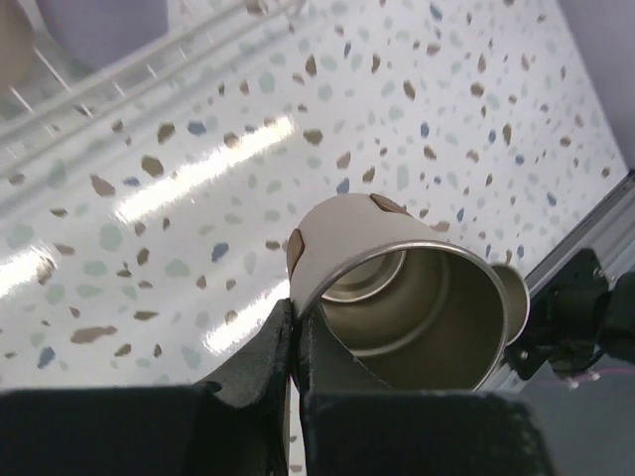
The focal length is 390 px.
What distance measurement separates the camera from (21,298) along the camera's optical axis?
0.279 m

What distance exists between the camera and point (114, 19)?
0.215 m

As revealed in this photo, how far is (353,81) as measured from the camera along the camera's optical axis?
15.41 inches

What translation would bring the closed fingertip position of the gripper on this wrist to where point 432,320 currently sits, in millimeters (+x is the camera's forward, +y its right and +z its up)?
(19, 55, -10)

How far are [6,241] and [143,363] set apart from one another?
13.3 cm

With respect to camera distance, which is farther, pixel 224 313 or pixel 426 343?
pixel 224 313

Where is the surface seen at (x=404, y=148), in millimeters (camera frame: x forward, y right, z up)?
(413, 86, 99)

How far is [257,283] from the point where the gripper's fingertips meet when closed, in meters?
0.206

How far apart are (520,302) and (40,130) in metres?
0.433

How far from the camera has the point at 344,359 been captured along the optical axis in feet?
0.288

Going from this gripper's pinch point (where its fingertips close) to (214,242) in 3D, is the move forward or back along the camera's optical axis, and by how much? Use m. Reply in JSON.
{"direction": "forward", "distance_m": 0.186}

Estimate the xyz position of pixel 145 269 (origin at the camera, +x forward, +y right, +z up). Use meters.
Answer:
(0.312, -0.145, -0.023)

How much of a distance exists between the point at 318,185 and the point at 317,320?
0.883 feet

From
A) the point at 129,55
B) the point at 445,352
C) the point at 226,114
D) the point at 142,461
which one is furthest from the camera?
the point at 226,114

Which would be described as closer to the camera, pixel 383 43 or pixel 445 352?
pixel 445 352

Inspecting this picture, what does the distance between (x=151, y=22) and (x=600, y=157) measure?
0.590 meters

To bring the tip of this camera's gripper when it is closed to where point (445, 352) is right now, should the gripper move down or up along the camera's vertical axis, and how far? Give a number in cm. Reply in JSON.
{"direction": "down", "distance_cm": 2.1}

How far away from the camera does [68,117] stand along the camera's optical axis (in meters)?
0.294

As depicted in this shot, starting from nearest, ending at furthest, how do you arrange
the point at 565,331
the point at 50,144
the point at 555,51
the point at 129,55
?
the point at 129,55
the point at 50,144
the point at 565,331
the point at 555,51

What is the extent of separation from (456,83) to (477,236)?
17.9 centimetres

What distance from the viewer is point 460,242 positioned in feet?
1.446

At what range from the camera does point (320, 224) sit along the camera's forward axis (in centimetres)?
16.4

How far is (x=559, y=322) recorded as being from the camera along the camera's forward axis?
0.459 m

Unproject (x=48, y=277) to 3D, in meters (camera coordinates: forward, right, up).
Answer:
(0.286, -0.206, -0.027)

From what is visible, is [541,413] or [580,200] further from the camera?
[580,200]

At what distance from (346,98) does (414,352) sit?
29.5 centimetres

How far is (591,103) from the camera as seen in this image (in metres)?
0.541
